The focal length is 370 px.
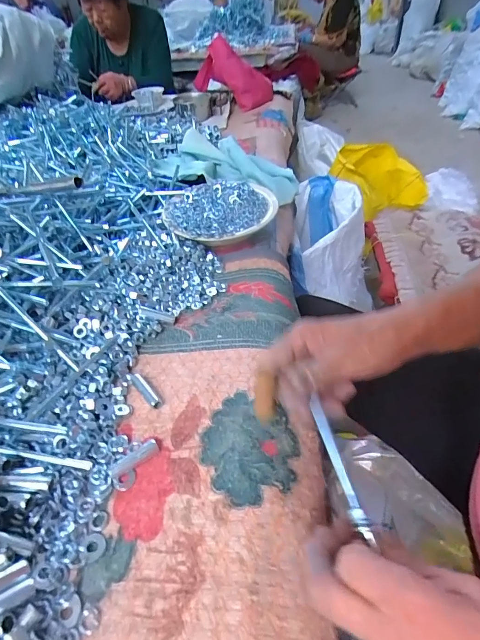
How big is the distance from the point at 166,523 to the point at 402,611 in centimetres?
16.0

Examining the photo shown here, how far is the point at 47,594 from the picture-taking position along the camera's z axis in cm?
24.7

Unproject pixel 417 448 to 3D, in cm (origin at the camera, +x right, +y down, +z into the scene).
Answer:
(21.8, 15.7, 46.6)

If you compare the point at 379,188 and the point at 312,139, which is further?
the point at 312,139

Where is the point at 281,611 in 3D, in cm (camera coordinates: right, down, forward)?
(2.6, 18.3, 24.1)

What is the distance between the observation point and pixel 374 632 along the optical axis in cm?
19.9

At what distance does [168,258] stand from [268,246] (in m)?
0.147

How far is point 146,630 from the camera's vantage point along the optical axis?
23.3 centimetres

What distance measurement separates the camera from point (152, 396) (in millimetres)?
347

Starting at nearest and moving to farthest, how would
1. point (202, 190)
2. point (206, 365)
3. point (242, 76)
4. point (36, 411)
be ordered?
point (36, 411)
point (206, 365)
point (202, 190)
point (242, 76)

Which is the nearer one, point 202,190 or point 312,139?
point 202,190

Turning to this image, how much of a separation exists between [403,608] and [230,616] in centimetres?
10.2

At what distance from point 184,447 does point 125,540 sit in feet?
0.256

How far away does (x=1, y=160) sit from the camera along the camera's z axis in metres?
0.683

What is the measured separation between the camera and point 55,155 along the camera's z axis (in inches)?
23.91

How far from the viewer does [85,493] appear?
0.294 meters

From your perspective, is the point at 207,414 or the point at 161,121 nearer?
the point at 207,414

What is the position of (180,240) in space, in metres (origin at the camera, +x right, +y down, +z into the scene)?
(-0.084, -0.112, 0.509)

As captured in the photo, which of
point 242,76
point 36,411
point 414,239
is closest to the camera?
point 36,411

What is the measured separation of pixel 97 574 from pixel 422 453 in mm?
380

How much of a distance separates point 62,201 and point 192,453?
0.369 metres

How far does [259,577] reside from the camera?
0.248 metres

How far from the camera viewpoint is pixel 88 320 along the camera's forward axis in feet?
1.326
